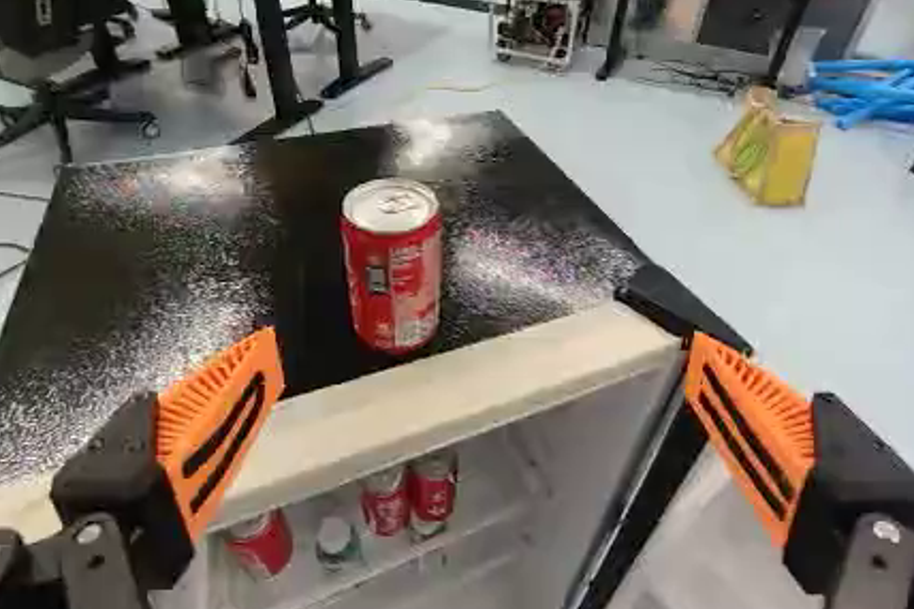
depth of the pale can at [338, 541]
Measure in m.

about 0.592 meters

Tell me the actual length of the red can at [394, 266]. Measure in m.

about 0.113 meters

How far is the fridge from where the picture was taken (m)?

about 0.435 meters

Not the length, the width: how wide is the red can at [394, 266] (m)?

about 0.056 meters

What's the distance between the red can at [394, 266] and the fridge (m)?

about 0.250 meters

